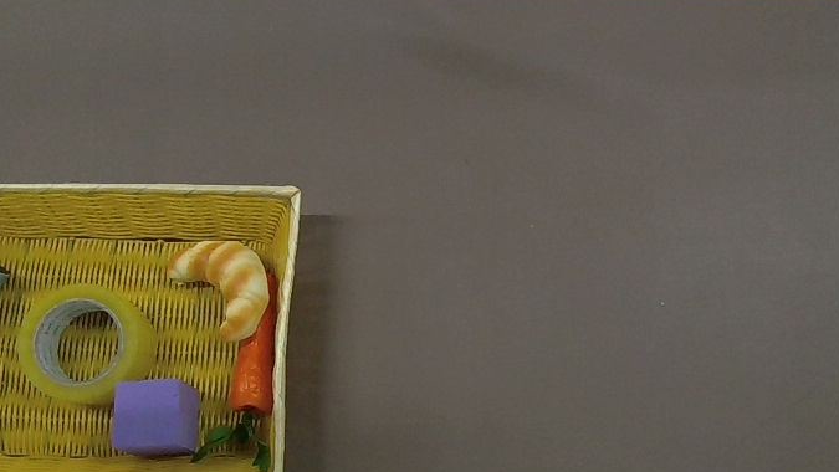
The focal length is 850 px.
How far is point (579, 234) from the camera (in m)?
0.895
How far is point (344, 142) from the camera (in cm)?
90.5
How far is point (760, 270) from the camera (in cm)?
89.5
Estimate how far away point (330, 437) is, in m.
0.861
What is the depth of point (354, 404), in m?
0.867
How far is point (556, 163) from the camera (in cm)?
90.3
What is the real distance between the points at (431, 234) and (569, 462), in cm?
27.6
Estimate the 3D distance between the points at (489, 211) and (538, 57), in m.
0.176
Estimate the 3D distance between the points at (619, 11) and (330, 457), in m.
0.571
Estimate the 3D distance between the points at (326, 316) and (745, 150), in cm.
47.7
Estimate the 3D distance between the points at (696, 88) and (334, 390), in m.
0.505
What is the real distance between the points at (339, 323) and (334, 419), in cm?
9.9
